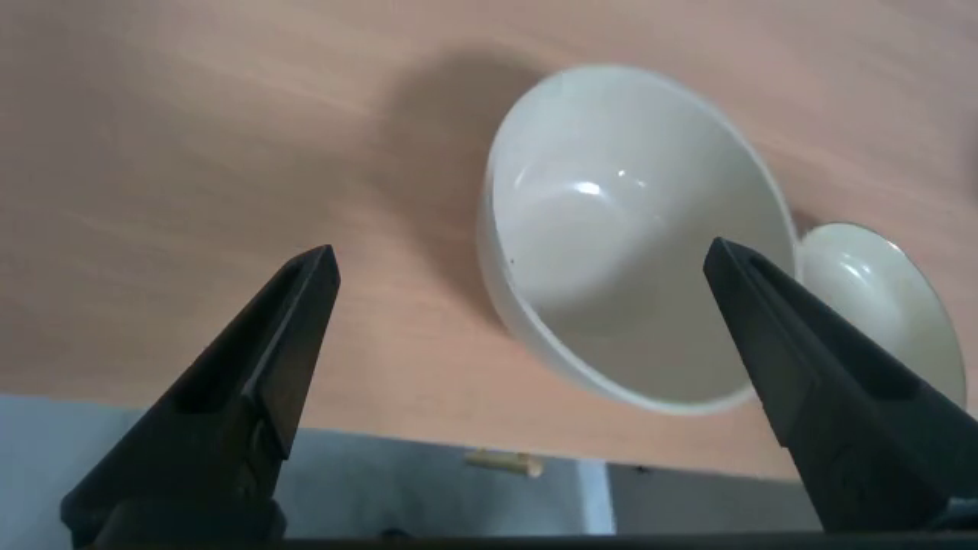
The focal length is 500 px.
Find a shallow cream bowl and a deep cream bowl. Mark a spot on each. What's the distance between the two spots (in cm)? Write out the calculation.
Shallow cream bowl: pixel (877, 306), depth: about 31.2 cm
Deep cream bowl: pixel (634, 237), depth: about 25.3 cm
Offset in the image plane: about 17.8 cm
Depth offset = 31.2 - 25.3 = 5.9 cm
Total distance = sqrt(offset in the image plane^2 + depth offset^2) = sqrt(17.8^2 + 5.9^2) = 18.8 cm
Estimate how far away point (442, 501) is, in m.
0.921
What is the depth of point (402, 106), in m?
0.229
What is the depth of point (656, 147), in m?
0.230
